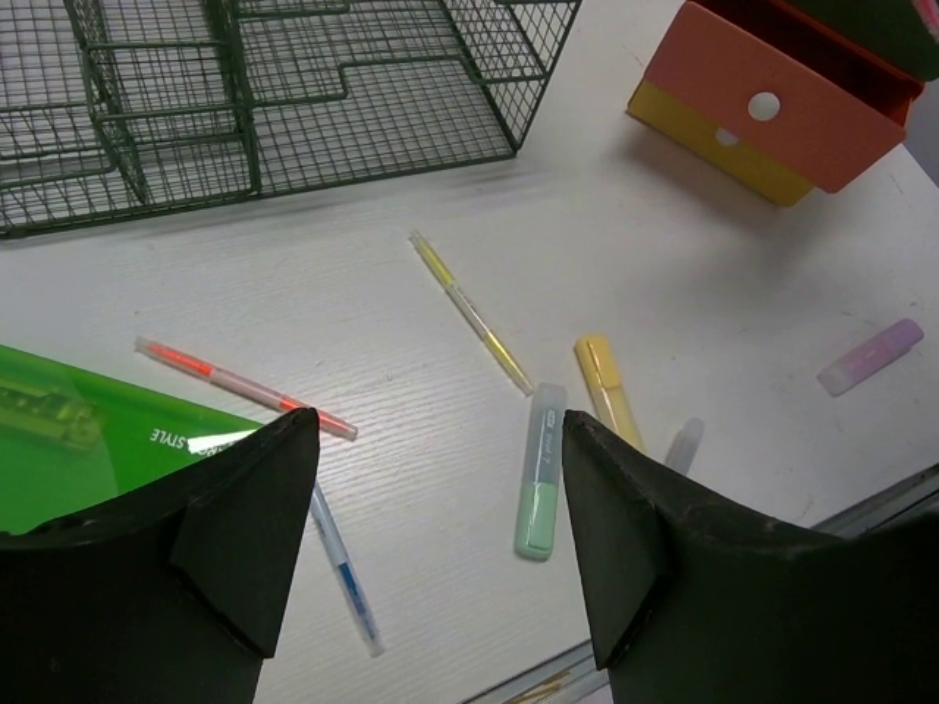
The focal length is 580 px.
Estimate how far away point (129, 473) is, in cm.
32.8
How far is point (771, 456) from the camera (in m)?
0.435
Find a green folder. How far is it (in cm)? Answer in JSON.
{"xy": [85, 436], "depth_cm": 33.3}
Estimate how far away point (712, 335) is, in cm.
47.2
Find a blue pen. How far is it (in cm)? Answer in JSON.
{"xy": [320, 514], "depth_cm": 35.0}
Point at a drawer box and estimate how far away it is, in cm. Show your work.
Position in the image: (810, 103)
Edge pixels: (666, 35), (877, 159)
Apparent size = √((877 - 666)² + (159 - 35)²) = 245 px
Physical size ≈ 18.1 cm
Distance from the camera = focal length · physical size / apparent size = 580 · 18.1 / 245 = 42.8 cm
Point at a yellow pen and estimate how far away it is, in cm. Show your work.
Position in the image: (421, 245)
Edge pixels: (412, 234), (530, 393)
Apparent size = √((530 - 412)² + (393 - 234)²) = 198 px
Physical size ≈ 15.2 cm
Distance from the camera = focal length · physical size / apparent size = 580 · 15.2 / 198 = 44.5 cm
